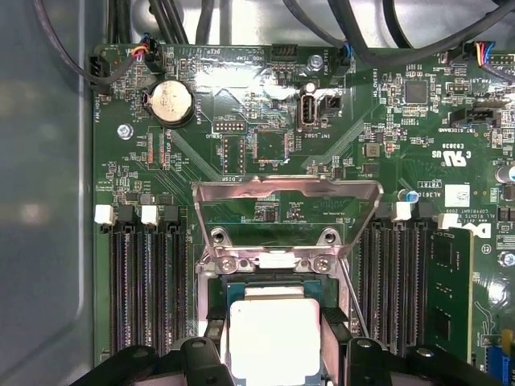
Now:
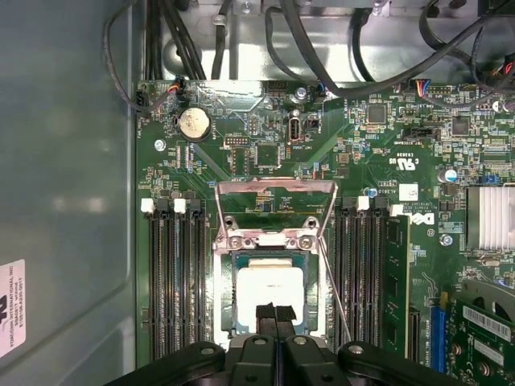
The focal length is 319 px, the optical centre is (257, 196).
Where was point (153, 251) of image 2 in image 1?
[115, 275]
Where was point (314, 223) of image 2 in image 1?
[333, 237]
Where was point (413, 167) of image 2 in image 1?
[463, 163]
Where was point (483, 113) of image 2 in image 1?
out of view
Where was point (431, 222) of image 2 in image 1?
[487, 235]
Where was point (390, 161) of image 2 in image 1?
[434, 154]
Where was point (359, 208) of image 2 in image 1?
[397, 218]
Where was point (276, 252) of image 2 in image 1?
[282, 276]
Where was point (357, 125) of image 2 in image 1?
[390, 107]
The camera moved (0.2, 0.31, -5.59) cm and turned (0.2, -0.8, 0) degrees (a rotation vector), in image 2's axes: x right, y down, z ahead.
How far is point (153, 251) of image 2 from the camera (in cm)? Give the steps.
Same point in image 1: (115, 275)
Lens distortion: small
Without the rotation = (115, 275) rotated by (-0.2, 0.8, 0) degrees = (120, 276)
Disparity in x = 120 - 153 = -33 px
Pixels from centre = 120 - 257 = -137 px
Depth = (focal length × move right - pixels from centre × move ahead) / disparity = (319 × 0.2 - (-137) × (-5.59)) / (-33) = (63.8 - 765.83) / (-33) = -702.03 / (-33) = 21.3 cm
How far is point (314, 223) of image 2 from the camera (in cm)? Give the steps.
Same point in image 1: (333, 237)
Lens distortion: small
Without the rotation = (333, 237) rotated by (-0.2, 0.8, 0) degrees = (338, 238)
Disparity in x = 338 - 314 = 24 px
Pixels from centre = 338 - 257 = 81 px
Depth = (focal length × move right - pixels from centre × move ahead) / disparity = (319 × 0.2 - 81 × (-5.59)) / 24 = (63.8 - (-452.79)) / 24 = 516.59 / 24 = 21.5 cm
